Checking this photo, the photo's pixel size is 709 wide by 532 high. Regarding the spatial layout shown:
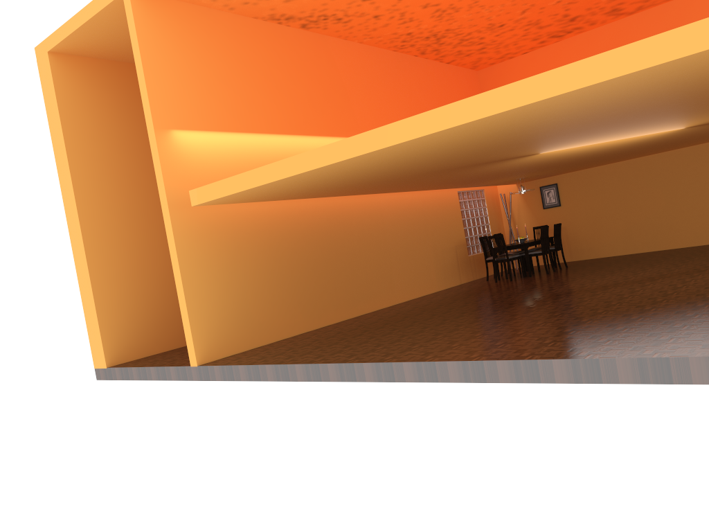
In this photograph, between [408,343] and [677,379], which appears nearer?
[677,379]

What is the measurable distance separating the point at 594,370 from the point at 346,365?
2148mm

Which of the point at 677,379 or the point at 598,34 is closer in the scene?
the point at 677,379

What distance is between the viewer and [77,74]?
8.27m

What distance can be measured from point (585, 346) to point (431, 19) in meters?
6.53

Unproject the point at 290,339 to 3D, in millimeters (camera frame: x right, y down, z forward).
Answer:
(-799, 920, 7662)

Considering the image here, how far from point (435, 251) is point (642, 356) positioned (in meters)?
6.98

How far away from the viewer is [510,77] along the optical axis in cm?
1238

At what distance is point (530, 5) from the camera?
9452 millimetres

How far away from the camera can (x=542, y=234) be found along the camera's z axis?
1030 cm

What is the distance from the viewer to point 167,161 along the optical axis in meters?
6.82

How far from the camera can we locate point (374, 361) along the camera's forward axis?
524 centimetres

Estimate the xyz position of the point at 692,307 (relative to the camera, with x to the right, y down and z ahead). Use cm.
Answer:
(284, 35, 516)

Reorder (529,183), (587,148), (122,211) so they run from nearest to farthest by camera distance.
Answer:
(587,148), (122,211), (529,183)

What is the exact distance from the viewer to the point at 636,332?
455cm

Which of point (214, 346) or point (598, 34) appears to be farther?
point (598, 34)

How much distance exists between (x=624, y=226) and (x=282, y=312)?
7.01 metres

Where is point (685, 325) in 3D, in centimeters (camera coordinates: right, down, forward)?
(242, 44, 450)

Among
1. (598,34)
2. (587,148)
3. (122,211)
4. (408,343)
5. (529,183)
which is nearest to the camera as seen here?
(408,343)

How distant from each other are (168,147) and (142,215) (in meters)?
2.22

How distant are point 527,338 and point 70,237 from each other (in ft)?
20.4

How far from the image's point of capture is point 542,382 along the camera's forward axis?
13.9 ft

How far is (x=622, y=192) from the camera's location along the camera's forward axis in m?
11.3
